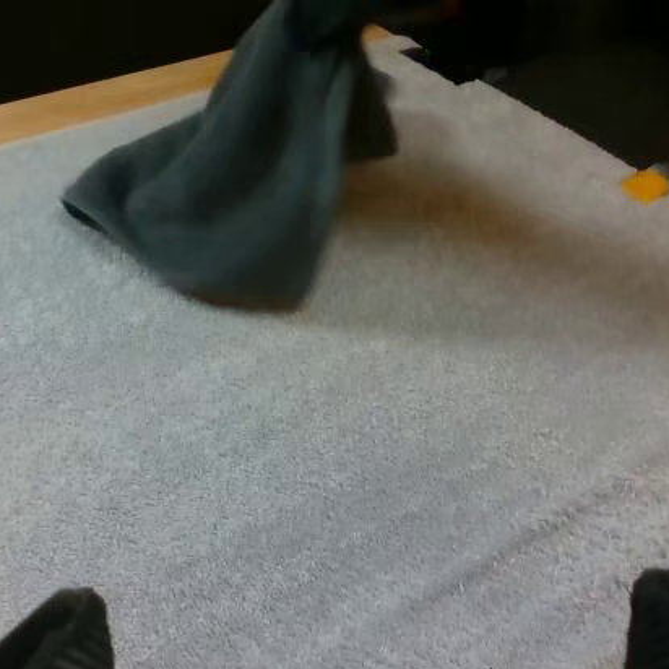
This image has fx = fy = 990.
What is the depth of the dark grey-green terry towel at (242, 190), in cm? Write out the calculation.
Physical size ≈ 18.5 cm
Opposite edges: (154, 270), (374, 73)
Apparent size = sqrt((374 - 154)^2 + (270 - 73)^2) = 295 px
Distance from the camera = focal length * physical size / apparent size = 990 * 18.5 / 295 = 62.1 cm
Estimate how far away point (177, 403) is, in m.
0.515
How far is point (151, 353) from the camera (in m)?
0.541
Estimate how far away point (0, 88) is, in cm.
75.3
